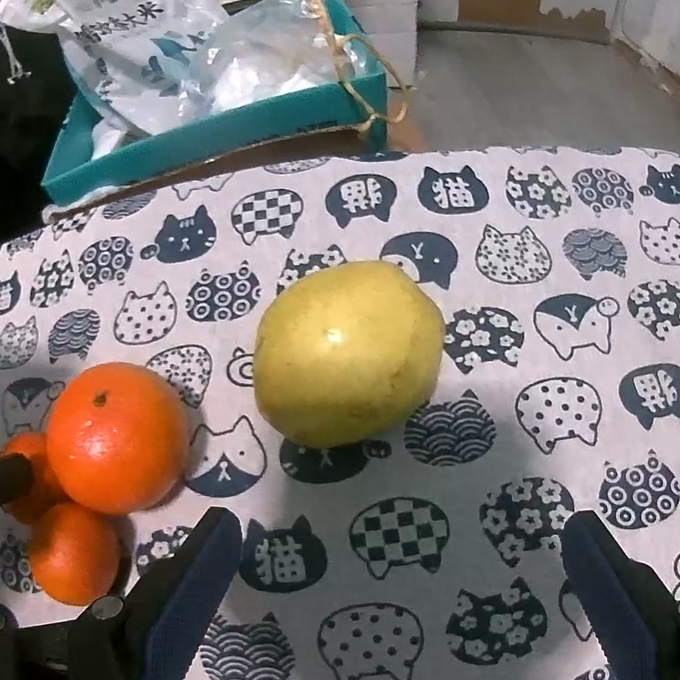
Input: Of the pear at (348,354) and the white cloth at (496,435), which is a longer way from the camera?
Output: the white cloth
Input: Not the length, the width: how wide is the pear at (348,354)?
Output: 7.6 cm
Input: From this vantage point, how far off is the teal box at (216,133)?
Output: 33.3 cm
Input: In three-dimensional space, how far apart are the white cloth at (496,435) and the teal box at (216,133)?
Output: 35.2 cm
